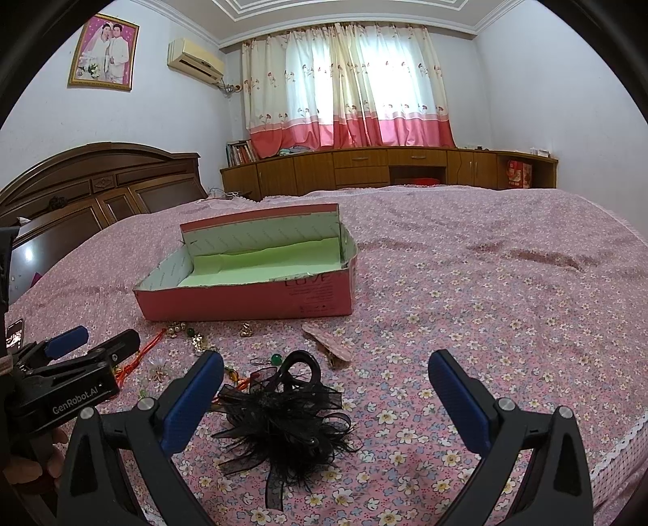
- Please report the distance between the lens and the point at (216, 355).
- 0.10 m
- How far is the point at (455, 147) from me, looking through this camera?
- 2.11 m
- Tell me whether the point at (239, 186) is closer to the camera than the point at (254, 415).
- no
